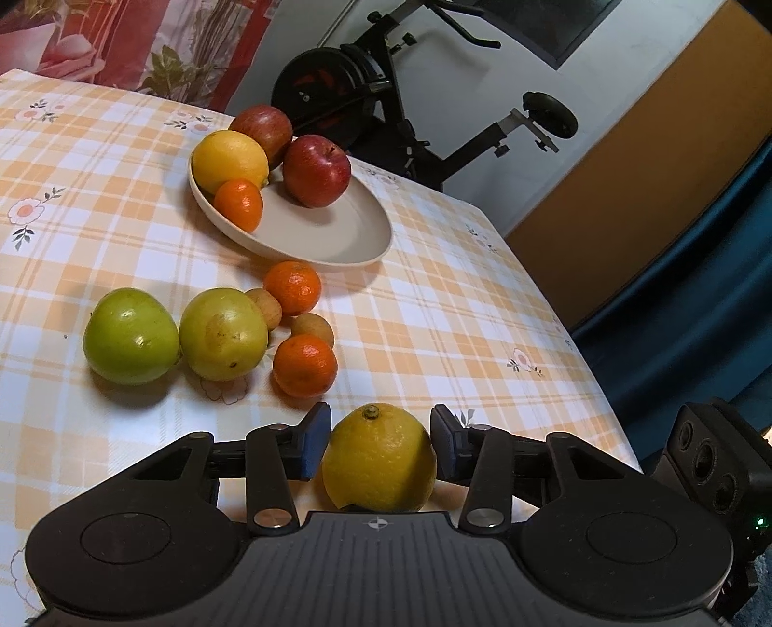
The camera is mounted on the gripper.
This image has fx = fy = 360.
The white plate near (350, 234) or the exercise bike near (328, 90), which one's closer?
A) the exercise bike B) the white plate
B) the white plate
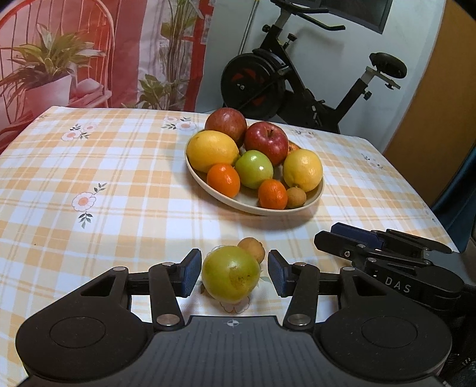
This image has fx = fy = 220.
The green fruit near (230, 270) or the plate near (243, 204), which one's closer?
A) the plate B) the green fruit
B) the green fruit
